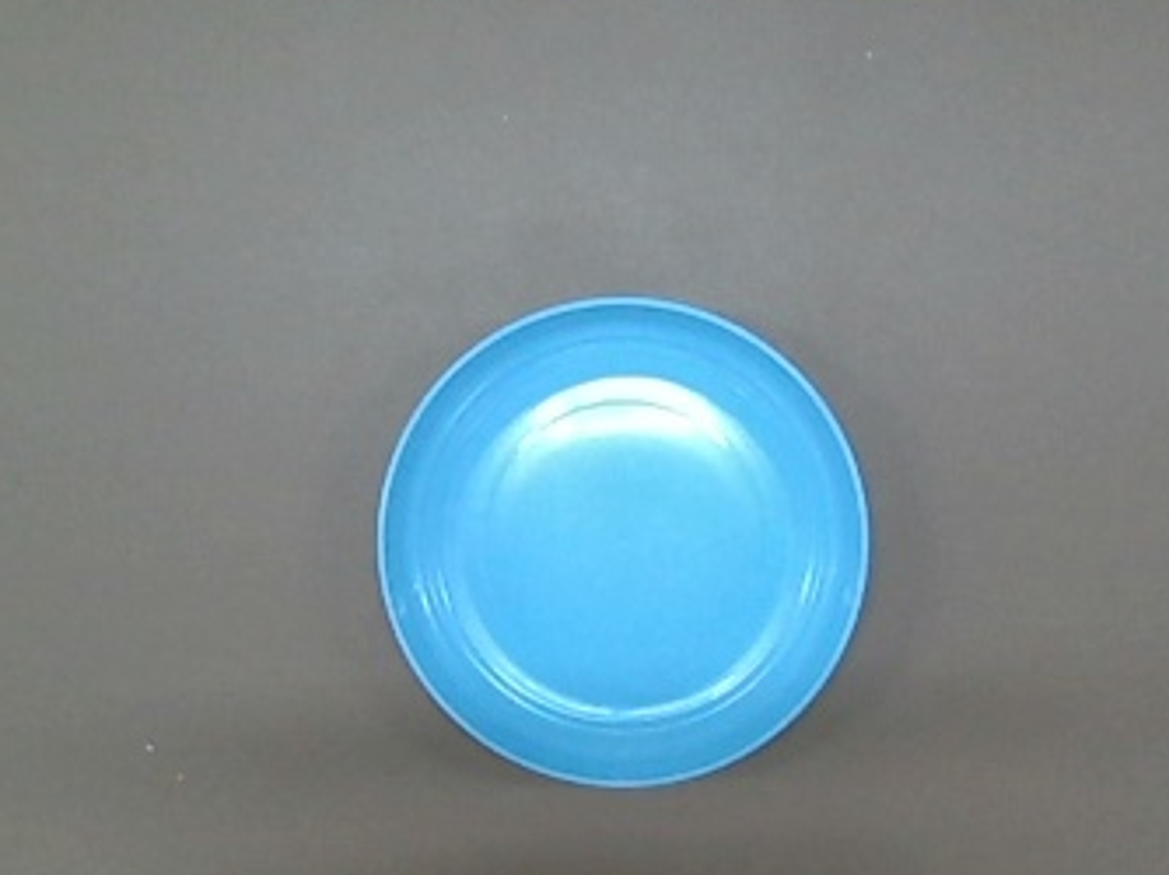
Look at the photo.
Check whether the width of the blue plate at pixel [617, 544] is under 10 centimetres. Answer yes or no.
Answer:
No
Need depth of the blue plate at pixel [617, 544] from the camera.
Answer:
Around 56.2 centimetres
